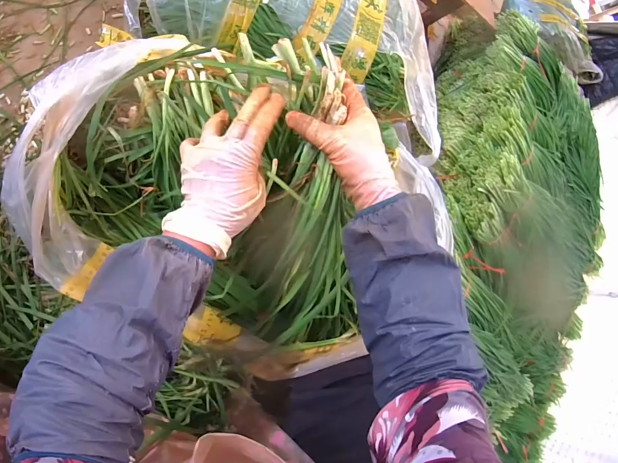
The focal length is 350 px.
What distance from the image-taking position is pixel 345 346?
47.8 cm

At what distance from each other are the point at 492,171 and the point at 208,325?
1.960 ft

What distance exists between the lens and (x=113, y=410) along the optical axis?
0.19 m

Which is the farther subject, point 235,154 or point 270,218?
point 270,218

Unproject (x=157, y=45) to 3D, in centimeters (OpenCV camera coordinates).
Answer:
(-16.6, -22.0, 34.2)

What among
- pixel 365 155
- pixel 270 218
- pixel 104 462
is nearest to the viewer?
pixel 104 462

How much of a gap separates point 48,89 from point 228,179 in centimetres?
24.0

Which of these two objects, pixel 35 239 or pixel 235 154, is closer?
pixel 235 154

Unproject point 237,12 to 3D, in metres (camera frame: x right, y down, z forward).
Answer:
(-0.097, -0.351, 0.480)

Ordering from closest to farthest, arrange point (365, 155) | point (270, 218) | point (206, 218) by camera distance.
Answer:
point (206, 218)
point (365, 155)
point (270, 218)

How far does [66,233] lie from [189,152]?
0.604 ft

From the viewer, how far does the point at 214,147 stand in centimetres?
30.5

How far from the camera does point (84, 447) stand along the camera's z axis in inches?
6.30

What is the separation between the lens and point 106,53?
314 mm

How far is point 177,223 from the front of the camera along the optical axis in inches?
11.03

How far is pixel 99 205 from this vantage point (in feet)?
1.29

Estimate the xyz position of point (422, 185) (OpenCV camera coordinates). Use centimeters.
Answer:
(16.1, -6.1, 47.5)

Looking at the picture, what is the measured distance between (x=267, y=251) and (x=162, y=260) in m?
0.15

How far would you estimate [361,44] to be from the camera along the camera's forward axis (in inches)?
22.93

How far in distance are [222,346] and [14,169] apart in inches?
13.28

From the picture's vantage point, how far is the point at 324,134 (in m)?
0.31

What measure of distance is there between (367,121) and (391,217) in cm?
9.7
